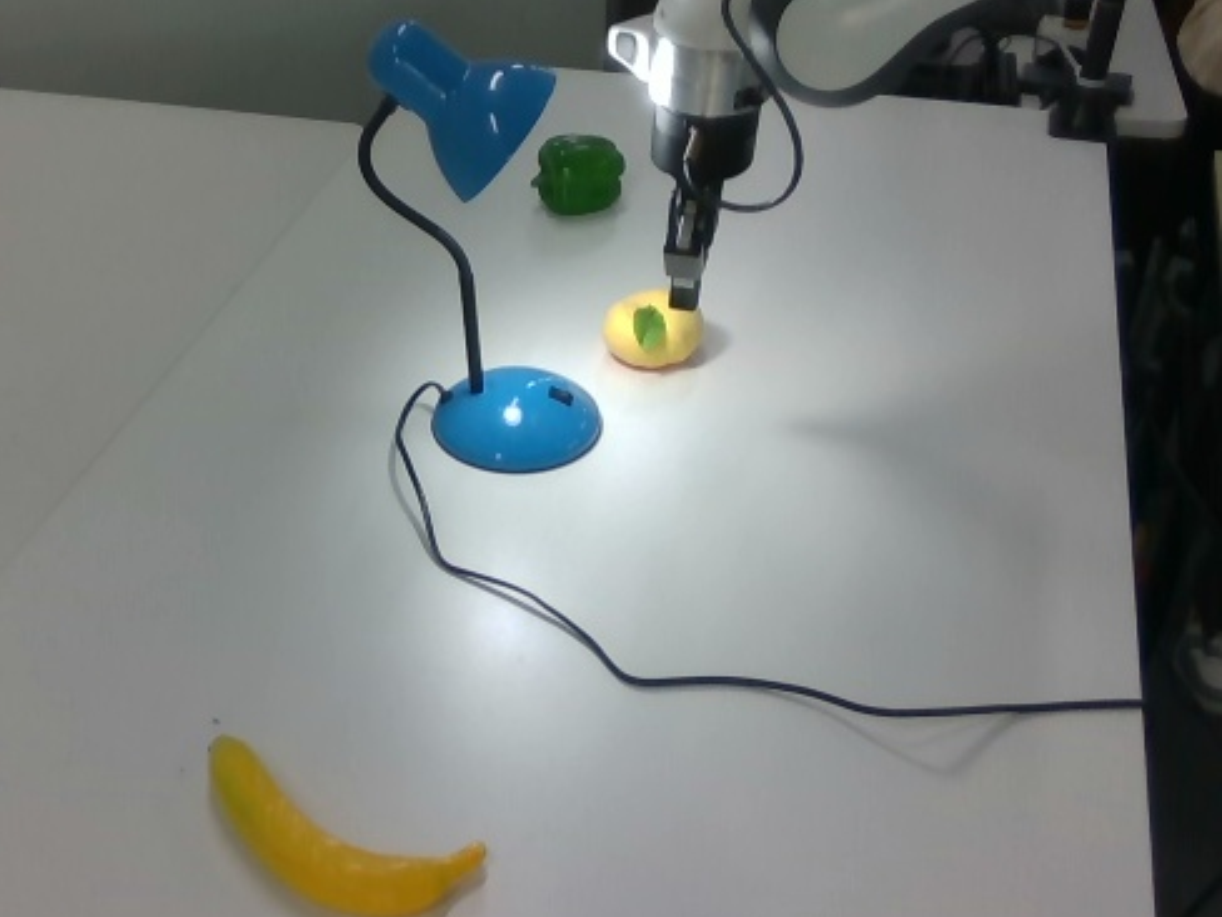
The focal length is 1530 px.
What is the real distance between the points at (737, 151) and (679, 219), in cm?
6.3
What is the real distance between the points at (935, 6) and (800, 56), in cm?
7.9
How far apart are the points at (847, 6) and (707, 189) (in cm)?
22.2
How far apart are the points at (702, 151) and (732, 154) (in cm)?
2.2
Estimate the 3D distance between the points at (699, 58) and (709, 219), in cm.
13.9
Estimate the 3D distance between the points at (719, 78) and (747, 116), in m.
0.055
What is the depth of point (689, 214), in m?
1.102
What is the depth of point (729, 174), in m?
1.086
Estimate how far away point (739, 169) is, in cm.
108.8
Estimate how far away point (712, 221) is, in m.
1.125
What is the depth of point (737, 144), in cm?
107.2
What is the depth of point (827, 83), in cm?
91.6
